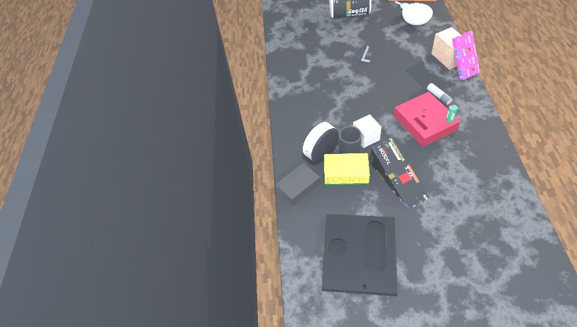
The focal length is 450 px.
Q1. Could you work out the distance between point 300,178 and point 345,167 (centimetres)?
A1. ~9.6 cm

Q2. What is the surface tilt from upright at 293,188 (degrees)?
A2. ~90 deg

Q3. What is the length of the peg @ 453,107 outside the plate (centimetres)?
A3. ~4.1 cm

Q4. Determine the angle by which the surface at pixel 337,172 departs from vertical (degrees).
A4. ~88 deg

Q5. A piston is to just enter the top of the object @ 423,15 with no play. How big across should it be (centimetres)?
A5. ~7.9 cm

